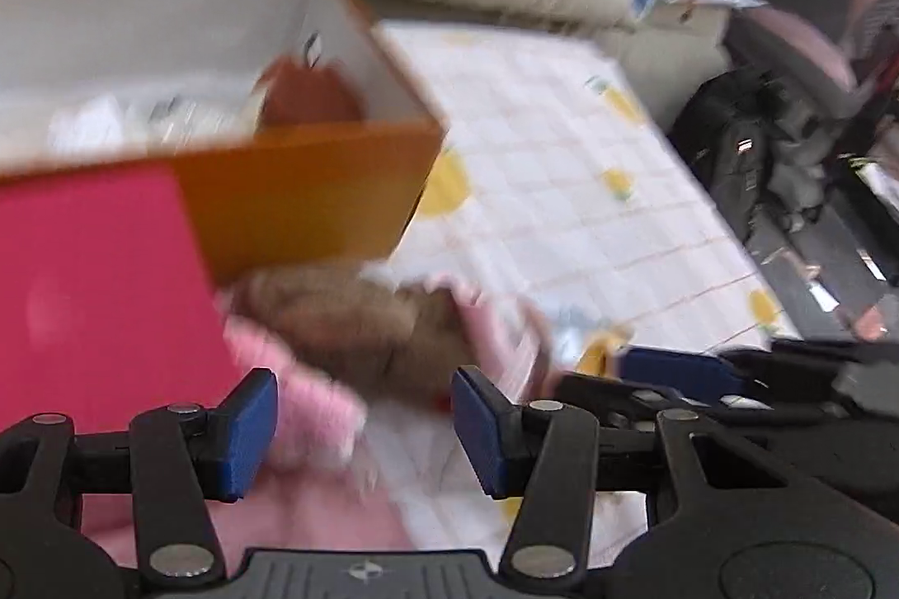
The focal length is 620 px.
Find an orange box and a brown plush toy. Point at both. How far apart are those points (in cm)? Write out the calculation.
Orange box: at (25, 40), depth ≈ 37.9 cm
Brown plush toy: at (383, 341), depth ≈ 27.4 cm
Difference in the image plane ≈ 31.5 cm
Depth difference = 37.9 − 27.4 = 10.5 cm
Total distance = √(difference in the image plane² + depth difference²) = √(31.5² + 10.5²) = 33.2 cm
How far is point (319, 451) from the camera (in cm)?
24.4
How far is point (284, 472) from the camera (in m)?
0.29
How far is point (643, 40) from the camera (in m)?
0.89
